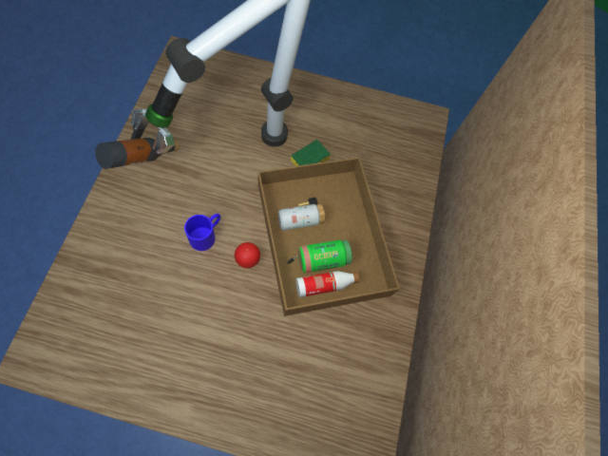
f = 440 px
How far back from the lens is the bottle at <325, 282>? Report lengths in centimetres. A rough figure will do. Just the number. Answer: 115
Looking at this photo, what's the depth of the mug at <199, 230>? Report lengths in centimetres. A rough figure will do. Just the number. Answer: 122
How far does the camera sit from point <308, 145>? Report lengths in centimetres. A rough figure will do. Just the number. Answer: 134
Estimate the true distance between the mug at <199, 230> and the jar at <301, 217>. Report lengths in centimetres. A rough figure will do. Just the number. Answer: 29
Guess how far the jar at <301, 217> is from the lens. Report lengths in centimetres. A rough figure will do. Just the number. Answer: 121
